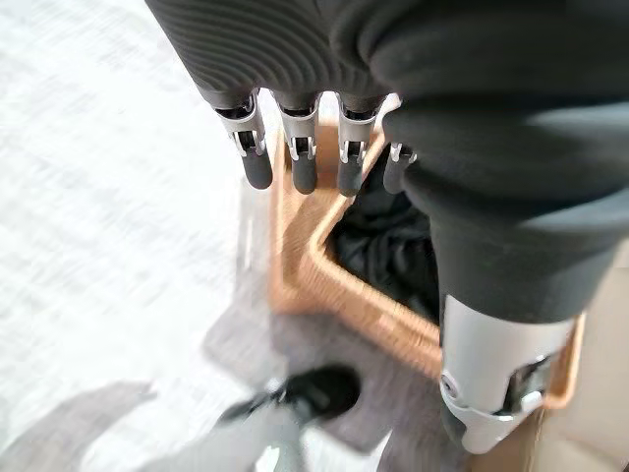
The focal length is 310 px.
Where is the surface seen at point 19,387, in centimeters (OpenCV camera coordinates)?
(-40.7, 18.0, 40.5)

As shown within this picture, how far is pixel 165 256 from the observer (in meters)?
0.50

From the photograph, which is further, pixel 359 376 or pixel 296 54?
pixel 359 376

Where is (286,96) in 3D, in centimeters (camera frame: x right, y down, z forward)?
(-1.5, -6.2, 12.2)

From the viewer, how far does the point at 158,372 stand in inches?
17.41

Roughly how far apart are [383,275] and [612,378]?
0.25 m

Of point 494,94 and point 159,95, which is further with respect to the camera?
point 159,95

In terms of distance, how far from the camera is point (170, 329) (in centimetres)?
46.3

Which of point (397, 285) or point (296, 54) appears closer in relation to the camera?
point (296, 54)

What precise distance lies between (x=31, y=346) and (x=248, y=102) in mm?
520

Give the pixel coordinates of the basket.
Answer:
(324, 276)

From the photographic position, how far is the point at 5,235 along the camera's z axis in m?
0.46

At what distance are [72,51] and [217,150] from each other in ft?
1.14

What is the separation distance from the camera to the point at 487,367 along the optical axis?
0.243 ft

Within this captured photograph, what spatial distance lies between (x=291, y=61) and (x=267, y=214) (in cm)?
49.3

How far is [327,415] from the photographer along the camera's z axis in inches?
17.36

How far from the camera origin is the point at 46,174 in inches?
19.79

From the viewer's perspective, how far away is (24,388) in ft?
1.33
